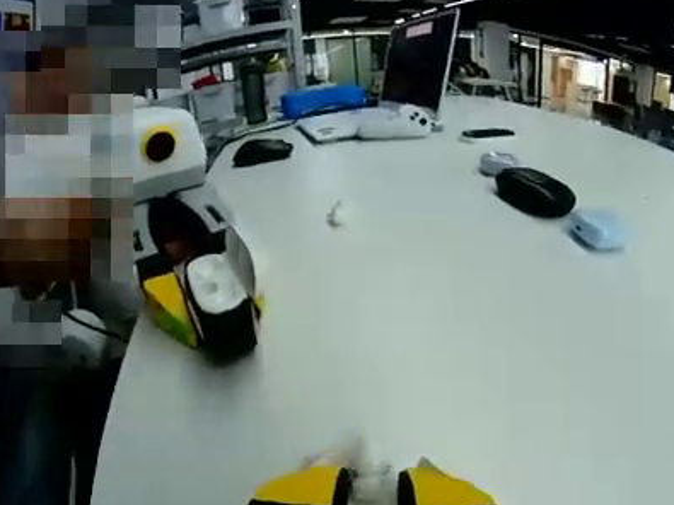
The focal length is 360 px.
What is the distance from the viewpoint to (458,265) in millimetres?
234

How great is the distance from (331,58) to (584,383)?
22.688ft

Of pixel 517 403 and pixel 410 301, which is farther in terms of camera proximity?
pixel 410 301

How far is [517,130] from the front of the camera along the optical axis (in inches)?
26.77

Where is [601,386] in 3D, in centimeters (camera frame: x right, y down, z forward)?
(12.4, 6.0, 12.8)

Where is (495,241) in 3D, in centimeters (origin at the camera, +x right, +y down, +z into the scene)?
(12.1, -1.1, 25.8)

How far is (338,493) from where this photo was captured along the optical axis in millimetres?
84

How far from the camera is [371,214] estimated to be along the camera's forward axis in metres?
0.324

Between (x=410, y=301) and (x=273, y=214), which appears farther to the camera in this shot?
(x=273, y=214)

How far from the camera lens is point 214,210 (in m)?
0.255

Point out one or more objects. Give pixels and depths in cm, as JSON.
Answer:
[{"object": "open case", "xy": [215, 292], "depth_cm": 16.9}, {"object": "mouse", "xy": [261, 152], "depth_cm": 55.6}, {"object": "small white earbud", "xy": [371, 475], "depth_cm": 11.5}]

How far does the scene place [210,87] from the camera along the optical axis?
6.586 feet

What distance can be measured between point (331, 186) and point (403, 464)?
0.330 metres

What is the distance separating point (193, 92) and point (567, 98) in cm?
570.1

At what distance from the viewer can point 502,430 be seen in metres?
0.122

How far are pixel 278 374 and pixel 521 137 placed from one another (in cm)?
66.2

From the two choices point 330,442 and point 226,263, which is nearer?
point 330,442

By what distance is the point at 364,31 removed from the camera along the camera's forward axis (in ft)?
19.451
